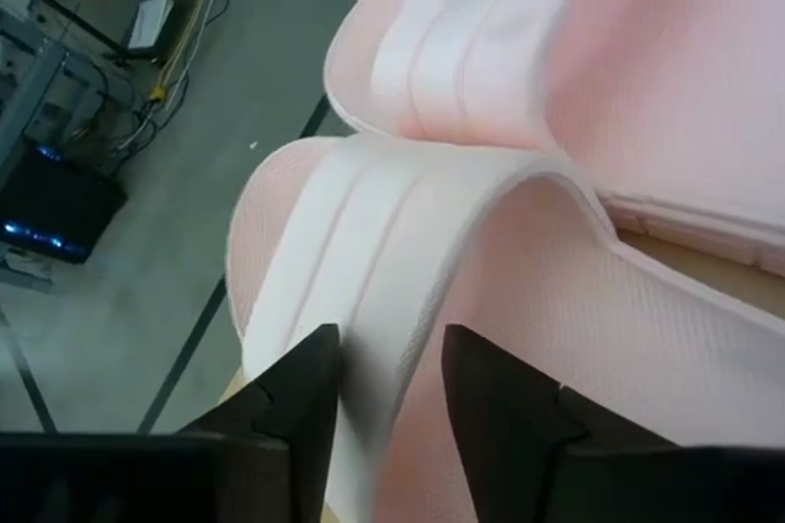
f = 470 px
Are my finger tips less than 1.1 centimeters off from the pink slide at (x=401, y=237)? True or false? false
